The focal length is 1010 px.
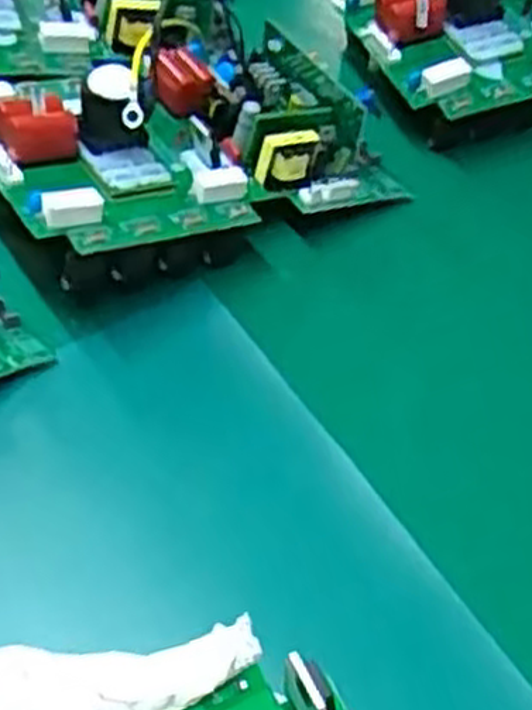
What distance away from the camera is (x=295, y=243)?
1.584 ft

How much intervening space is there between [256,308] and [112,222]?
0.09 metres

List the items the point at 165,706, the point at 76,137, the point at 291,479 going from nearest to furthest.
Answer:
the point at 165,706, the point at 291,479, the point at 76,137

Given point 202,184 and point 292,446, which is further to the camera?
point 202,184

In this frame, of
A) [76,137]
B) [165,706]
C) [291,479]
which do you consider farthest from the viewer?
[76,137]

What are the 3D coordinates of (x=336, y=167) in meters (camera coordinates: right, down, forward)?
(0.033, -0.084, 0.476)

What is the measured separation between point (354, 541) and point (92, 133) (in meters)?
0.20

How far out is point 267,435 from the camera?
39.4cm

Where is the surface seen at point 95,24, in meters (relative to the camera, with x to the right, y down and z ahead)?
(-0.083, -0.159, 0.521)

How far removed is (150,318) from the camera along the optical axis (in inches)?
17.16

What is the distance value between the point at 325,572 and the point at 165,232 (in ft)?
0.49

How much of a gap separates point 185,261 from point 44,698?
0.827 feet

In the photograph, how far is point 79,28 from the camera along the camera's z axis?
512 millimetres

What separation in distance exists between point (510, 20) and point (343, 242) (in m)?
0.15

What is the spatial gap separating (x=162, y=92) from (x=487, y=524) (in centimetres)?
24.7

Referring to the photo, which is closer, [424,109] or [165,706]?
[165,706]

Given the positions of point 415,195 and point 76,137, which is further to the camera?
point 415,195

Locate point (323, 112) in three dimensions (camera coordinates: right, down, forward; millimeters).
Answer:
(27, -109, 478)

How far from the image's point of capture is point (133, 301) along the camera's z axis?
445mm

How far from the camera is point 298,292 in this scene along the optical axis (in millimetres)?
485

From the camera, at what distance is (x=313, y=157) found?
46.5 cm

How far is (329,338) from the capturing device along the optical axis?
48.5 centimetres

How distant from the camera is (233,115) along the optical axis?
47.0cm
